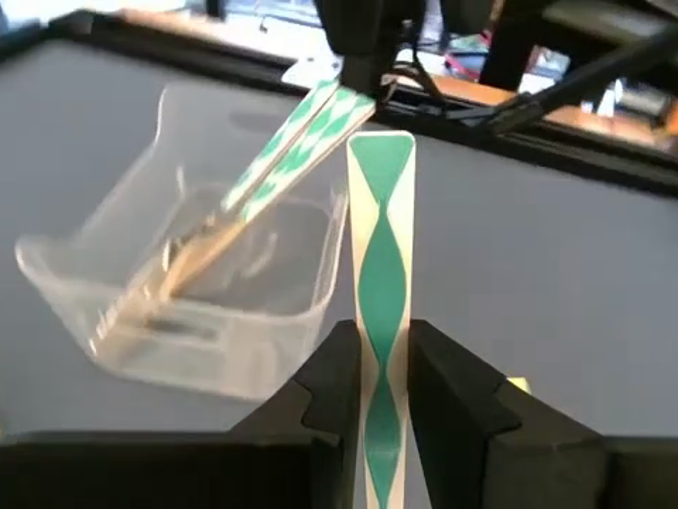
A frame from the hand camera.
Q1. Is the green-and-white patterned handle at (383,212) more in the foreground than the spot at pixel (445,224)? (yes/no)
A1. yes

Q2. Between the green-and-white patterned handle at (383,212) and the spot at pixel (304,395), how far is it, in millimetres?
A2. 45 millimetres

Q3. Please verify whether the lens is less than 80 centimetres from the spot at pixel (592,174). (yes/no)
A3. yes

